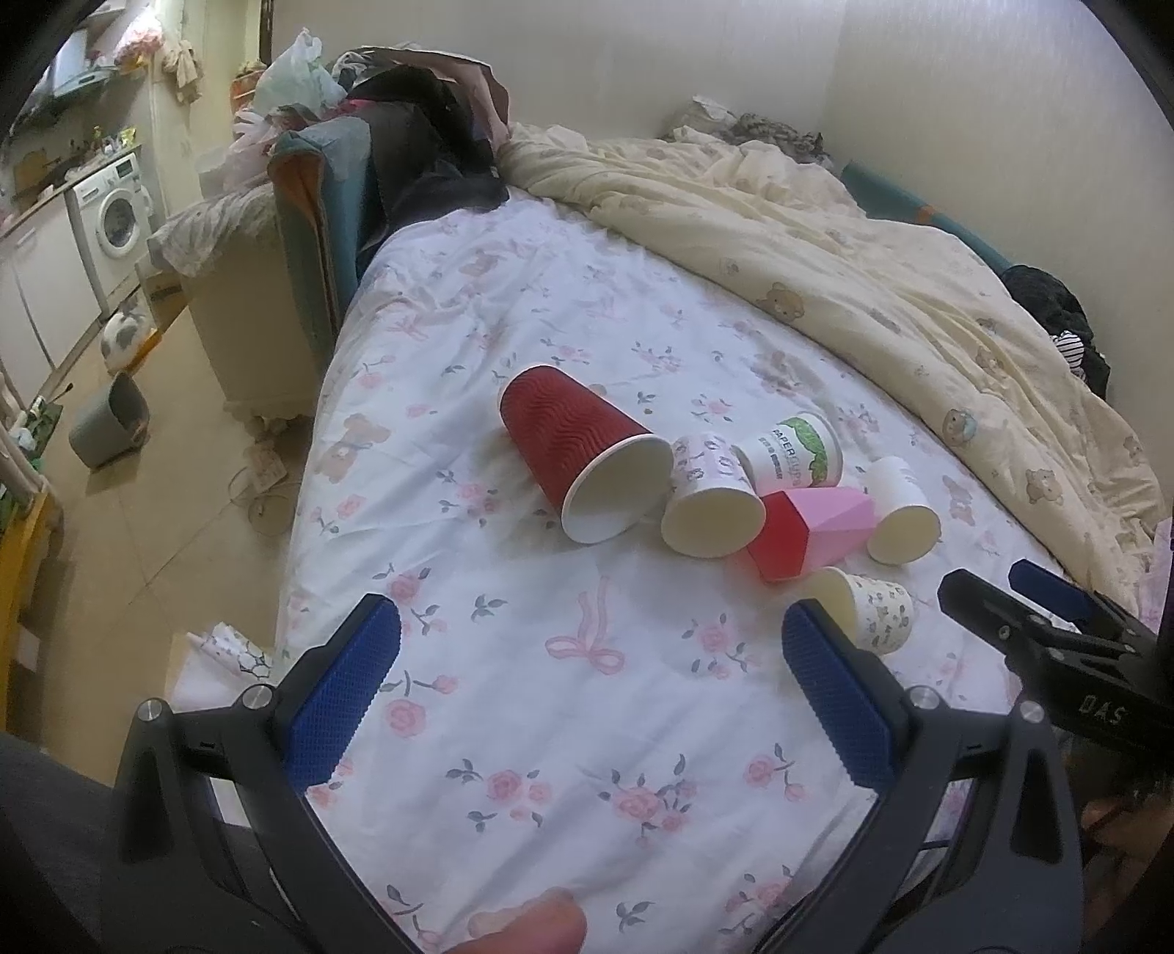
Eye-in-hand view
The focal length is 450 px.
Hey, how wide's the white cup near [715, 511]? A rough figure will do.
Around 6cm
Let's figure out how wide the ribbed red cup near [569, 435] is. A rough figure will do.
Around 7cm
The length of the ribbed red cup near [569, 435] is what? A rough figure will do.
Around 13cm
